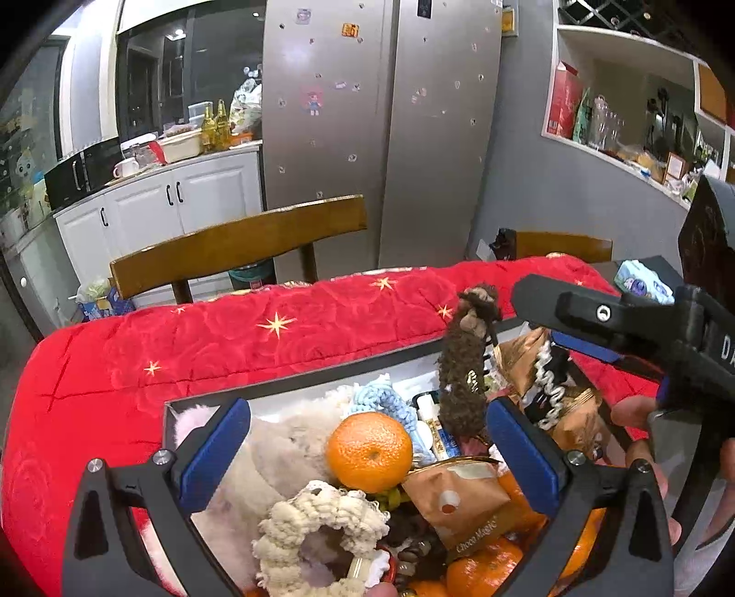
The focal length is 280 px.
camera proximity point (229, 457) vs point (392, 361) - point (229, 457)
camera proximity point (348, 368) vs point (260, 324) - point (348, 368)
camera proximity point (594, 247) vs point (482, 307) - point (482, 307)
